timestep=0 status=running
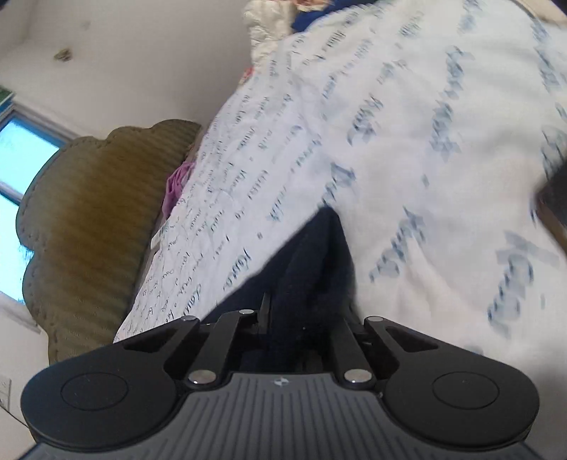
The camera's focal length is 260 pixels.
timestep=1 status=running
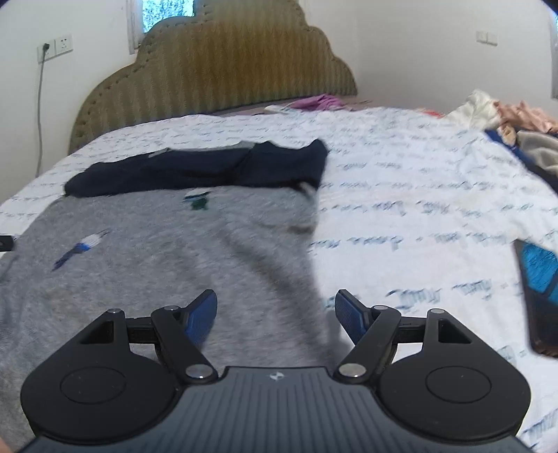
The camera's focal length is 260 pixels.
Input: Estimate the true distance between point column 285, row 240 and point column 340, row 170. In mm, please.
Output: 202 mm.
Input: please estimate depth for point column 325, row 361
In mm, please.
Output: 134 mm.
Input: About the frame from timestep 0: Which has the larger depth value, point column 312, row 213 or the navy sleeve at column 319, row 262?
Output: Point column 312, row 213.
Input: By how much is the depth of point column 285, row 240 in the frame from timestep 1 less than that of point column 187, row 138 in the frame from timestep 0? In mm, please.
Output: 1600 mm.
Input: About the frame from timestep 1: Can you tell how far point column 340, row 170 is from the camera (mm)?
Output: 378 mm.
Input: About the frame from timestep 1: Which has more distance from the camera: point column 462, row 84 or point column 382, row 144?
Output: Point column 462, row 84.
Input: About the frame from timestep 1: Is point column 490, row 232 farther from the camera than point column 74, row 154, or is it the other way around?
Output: Point column 74, row 154.
